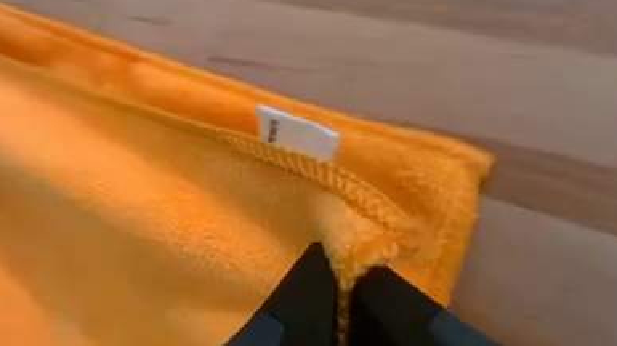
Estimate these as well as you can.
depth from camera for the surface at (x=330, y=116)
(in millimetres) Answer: 166
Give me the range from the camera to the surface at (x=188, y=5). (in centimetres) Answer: 20.2
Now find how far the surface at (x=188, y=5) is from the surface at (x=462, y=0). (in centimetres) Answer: 10.5
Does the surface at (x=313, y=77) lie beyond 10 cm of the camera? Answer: Yes
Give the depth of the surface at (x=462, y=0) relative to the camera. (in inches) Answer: 6.1
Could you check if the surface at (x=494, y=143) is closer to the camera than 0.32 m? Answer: Yes
